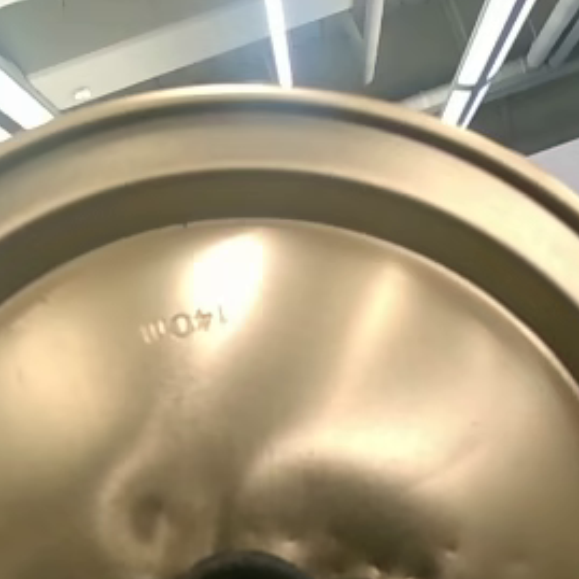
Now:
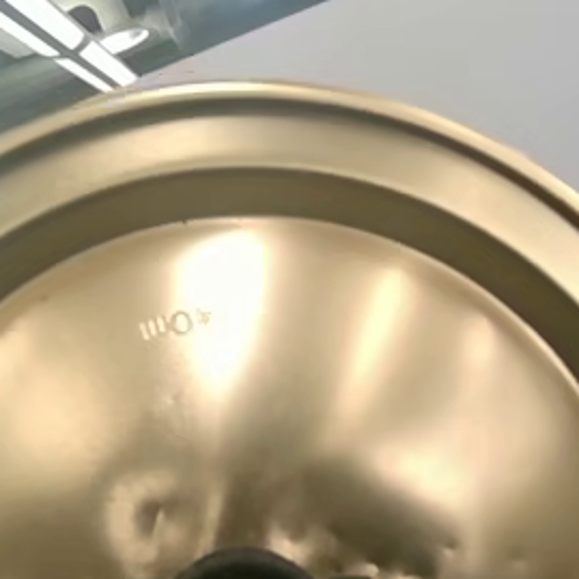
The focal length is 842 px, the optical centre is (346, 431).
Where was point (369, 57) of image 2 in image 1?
hidden
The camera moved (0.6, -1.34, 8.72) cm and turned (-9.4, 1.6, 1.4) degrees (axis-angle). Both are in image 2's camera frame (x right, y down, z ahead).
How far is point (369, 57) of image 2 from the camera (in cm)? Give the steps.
Same point in image 1: hidden, so can't triangulate
Depth ≈ 40.6 cm
